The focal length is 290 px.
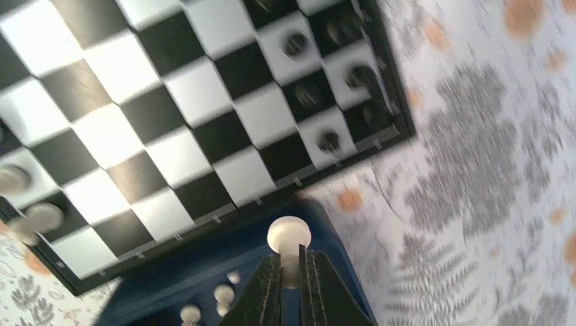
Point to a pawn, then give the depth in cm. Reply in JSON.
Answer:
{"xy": [288, 234], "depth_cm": 10.1}

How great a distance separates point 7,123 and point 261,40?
0.534ft

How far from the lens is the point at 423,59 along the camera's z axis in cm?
21.0

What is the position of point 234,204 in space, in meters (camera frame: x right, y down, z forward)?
(-0.040, 0.028, 0.211)

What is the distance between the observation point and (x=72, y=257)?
208 mm

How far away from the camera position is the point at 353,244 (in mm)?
254

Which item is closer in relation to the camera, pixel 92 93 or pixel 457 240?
pixel 92 93

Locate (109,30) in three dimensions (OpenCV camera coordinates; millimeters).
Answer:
(-104, -78, 167)

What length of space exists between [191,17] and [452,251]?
28.5cm

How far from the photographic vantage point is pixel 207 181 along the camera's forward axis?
20.2 centimetres

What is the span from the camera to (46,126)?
17.8cm

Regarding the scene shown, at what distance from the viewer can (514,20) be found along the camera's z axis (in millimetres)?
209

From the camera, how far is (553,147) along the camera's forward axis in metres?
0.246

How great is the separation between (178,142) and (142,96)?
0.115ft

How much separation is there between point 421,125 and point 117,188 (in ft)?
0.741

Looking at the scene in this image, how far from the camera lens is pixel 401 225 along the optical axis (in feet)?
0.831

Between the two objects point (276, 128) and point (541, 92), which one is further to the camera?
point (541, 92)

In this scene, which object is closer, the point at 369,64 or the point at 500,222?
the point at 369,64
